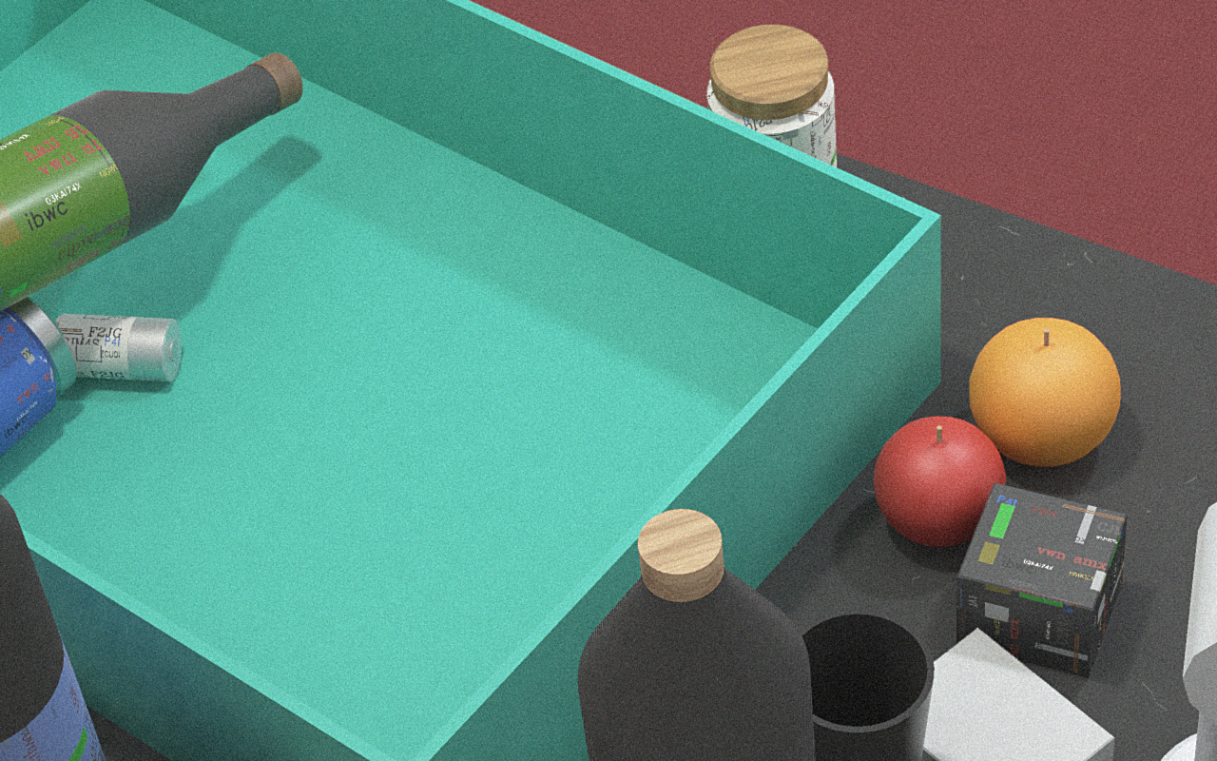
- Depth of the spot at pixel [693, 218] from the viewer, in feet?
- About 5.1 feet.
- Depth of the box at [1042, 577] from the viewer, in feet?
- About 4.4 feet.
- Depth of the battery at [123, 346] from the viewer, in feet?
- About 5.0 feet.
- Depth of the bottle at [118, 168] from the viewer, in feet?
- About 4.9 feet.
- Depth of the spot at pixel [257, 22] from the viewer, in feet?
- About 5.6 feet.
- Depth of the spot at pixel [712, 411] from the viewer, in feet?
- About 4.9 feet.
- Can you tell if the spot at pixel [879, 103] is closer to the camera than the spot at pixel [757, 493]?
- no
